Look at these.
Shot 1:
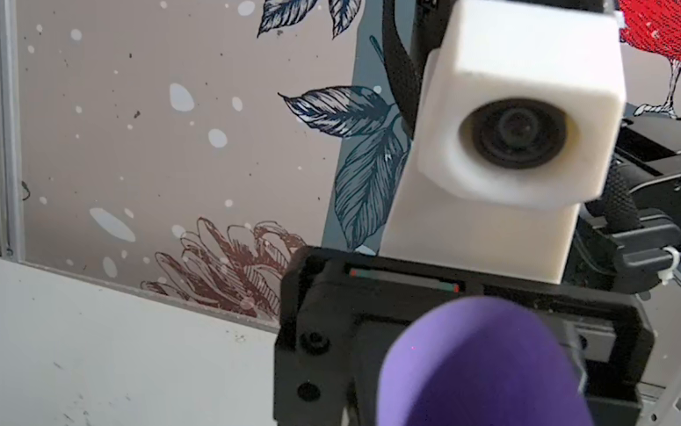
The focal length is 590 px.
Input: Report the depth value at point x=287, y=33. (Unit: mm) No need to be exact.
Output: 699 mm.
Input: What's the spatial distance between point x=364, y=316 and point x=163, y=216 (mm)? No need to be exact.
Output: 711 mm.
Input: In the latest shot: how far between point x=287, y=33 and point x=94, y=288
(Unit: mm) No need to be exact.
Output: 387 mm.
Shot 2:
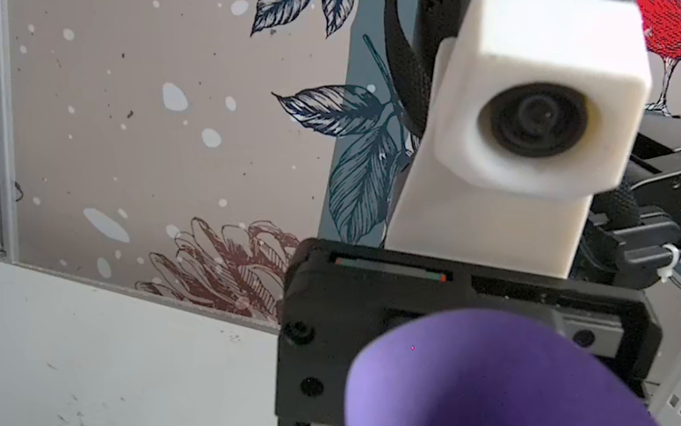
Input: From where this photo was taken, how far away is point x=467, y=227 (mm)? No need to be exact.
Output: 153 mm.
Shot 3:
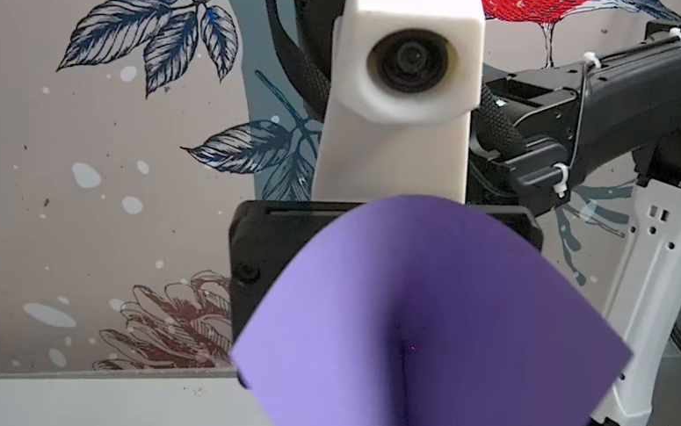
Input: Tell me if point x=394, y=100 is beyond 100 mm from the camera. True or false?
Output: True.
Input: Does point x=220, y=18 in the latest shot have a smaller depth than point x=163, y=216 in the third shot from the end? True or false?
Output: True.
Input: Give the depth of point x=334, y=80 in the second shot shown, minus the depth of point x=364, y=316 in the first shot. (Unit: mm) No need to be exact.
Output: 553 mm.
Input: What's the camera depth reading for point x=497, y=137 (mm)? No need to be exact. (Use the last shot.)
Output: 278 mm.
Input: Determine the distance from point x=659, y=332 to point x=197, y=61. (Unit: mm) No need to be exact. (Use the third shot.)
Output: 558 mm.
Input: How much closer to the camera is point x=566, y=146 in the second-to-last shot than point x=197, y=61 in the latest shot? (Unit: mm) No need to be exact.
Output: 607 mm.
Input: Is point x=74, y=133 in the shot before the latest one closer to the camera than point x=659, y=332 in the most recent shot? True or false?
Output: False.
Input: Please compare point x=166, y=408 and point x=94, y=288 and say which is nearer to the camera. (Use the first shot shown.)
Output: Point x=166, y=408.
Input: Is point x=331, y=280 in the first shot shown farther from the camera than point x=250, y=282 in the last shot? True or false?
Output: False.
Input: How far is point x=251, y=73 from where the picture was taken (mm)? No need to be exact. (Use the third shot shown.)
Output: 718 mm.
